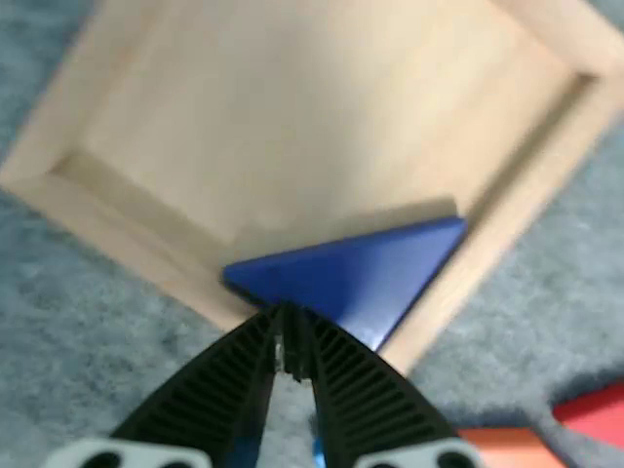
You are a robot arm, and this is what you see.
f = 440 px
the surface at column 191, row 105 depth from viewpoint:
0.12 m.
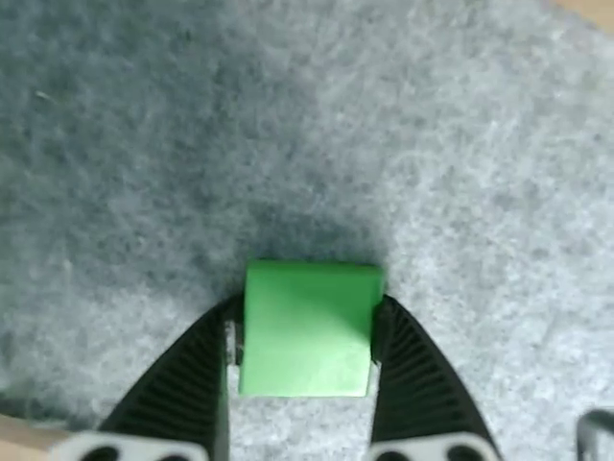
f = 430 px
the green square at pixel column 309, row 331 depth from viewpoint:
0.12 m.
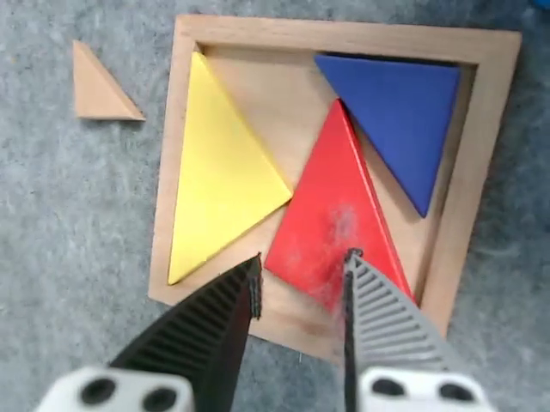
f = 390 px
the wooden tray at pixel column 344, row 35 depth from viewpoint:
0.13 m.
